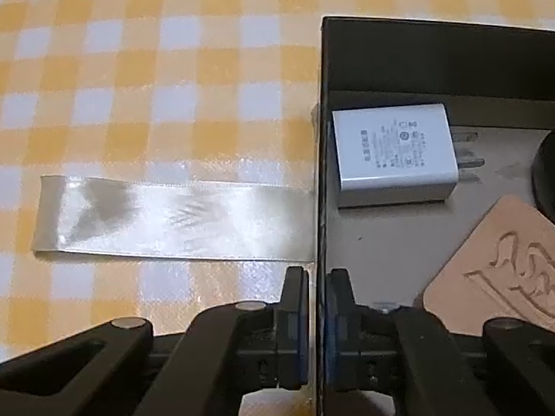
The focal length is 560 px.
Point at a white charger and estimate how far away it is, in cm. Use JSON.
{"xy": [394, 156], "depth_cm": 21.6}
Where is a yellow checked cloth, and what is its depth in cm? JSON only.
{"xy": [127, 16], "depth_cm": 27.0}
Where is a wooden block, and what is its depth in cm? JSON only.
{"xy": [515, 268], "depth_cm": 19.9}
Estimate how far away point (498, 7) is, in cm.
28.7
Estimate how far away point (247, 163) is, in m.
0.239
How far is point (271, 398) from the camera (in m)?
0.195
